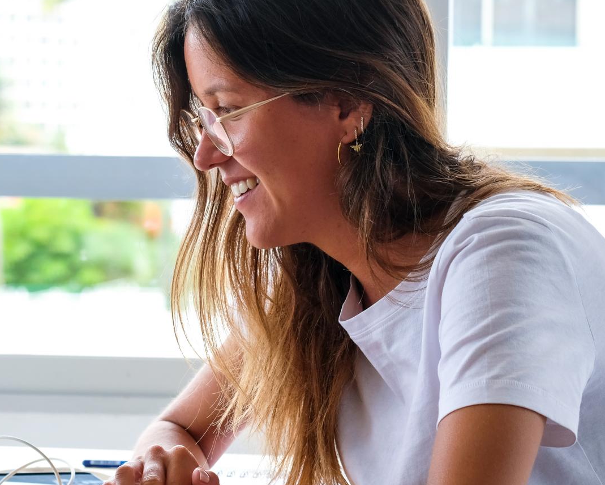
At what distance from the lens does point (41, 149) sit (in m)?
2.30

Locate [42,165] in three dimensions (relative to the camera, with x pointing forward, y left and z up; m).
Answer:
(2.26, 0.61, 0.18)

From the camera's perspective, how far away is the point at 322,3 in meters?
1.20

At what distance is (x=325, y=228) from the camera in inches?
51.2

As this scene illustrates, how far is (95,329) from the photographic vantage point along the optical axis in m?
2.62

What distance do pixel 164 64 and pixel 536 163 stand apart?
107 centimetres

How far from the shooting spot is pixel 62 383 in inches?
93.0

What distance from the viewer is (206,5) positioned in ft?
4.20

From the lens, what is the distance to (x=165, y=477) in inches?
43.9

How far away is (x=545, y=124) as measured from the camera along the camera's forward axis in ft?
7.43

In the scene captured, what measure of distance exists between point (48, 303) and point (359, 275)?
178 centimetres

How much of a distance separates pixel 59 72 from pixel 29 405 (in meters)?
0.93

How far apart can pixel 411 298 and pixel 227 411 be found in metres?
0.41

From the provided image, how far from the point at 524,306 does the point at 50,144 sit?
1765mm

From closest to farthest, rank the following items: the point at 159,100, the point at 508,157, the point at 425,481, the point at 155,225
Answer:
the point at 425,481 → the point at 159,100 → the point at 508,157 → the point at 155,225

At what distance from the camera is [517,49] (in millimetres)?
2293

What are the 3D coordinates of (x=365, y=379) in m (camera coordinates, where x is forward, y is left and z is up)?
(1.25, -0.08, -0.18)

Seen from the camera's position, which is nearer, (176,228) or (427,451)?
(427,451)

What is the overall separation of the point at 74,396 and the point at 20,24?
3.47 ft

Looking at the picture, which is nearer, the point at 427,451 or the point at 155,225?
the point at 427,451

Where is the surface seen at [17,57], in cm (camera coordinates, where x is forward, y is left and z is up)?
(269, 80, 52)

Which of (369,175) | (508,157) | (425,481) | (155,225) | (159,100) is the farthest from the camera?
(155,225)

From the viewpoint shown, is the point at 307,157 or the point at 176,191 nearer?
the point at 307,157
